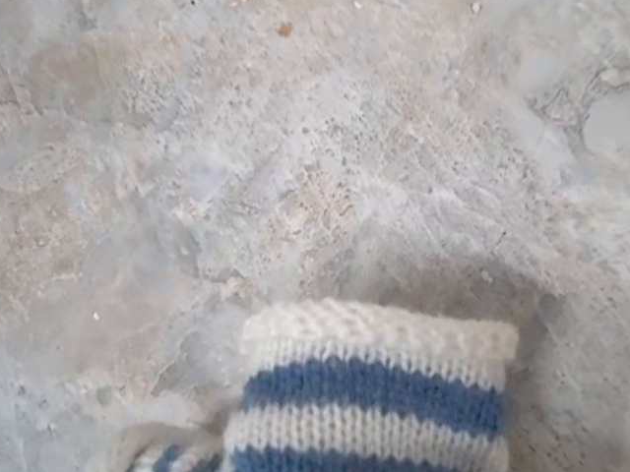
### Estimate how far from the lens pixel <203, 0> is. (in millimetres) A rough figure will do. Write numbers in words.
one hundred seventy-six millimetres

### Depth-wise, which is further back, pixel <101, 293> or pixel <303, 383>?
pixel <101, 293>

### What is the distance between the camera and pixel <564, 88> (millimetres)? A rough figure will do. Write numbers in words.
one hundred twenty-eight millimetres

### What distance is pixel <441, 274> from the camera at (millimetres)? A rough figure will do. Write numbers in words.
one hundred thirty-six millimetres

